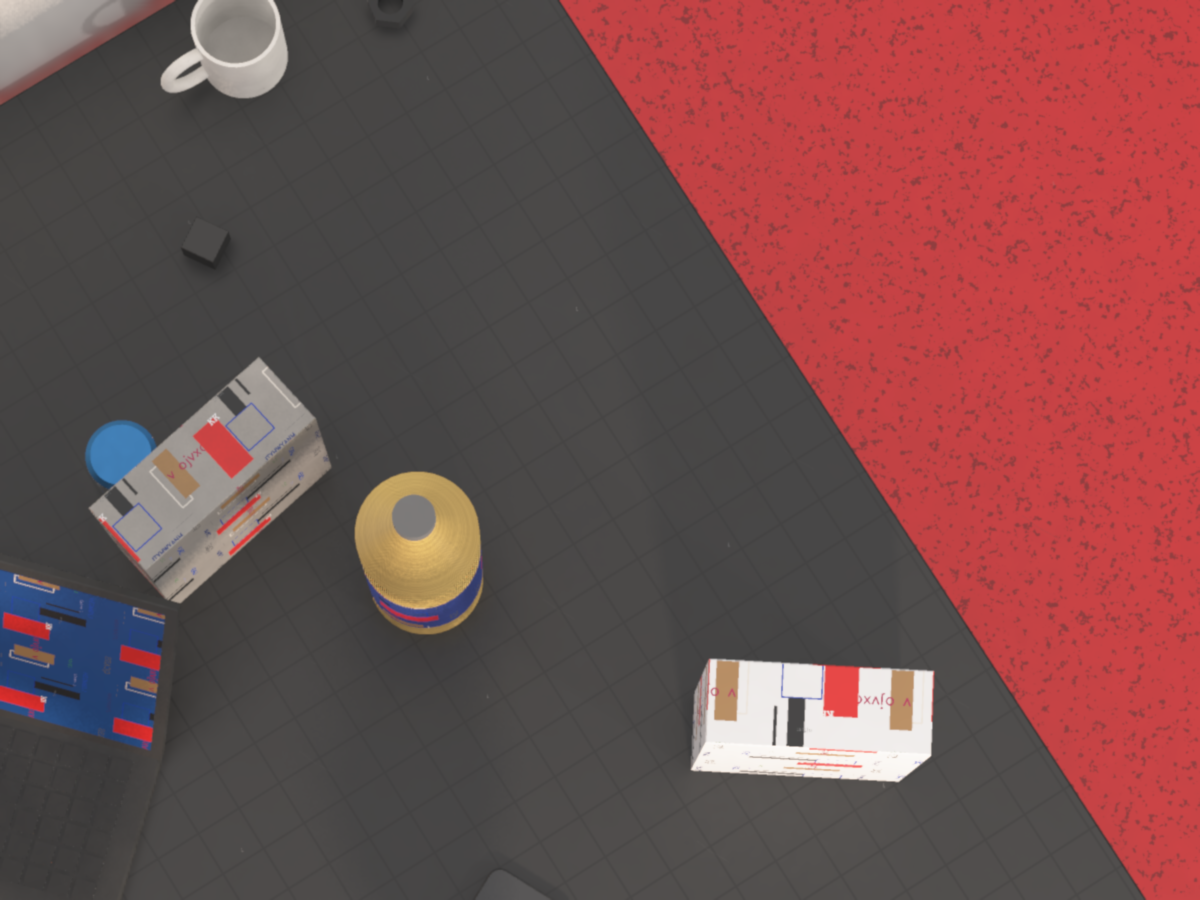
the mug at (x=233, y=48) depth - 2.86 metres
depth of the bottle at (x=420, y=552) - 2.52 metres
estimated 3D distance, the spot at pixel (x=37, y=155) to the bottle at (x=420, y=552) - 0.55 metres
